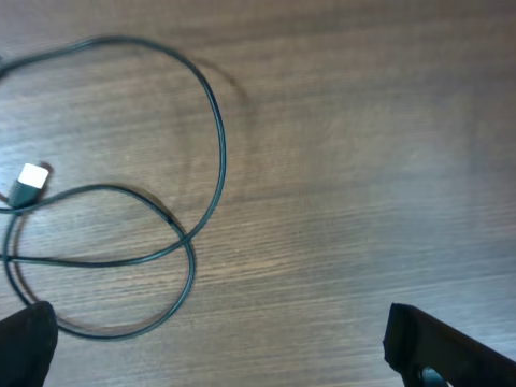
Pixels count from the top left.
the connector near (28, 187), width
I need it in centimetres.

Approx. 1.8 centimetres

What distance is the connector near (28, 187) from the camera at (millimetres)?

Approx. 224 millimetres

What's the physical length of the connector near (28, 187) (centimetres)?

Approx. 3.0 centimetres

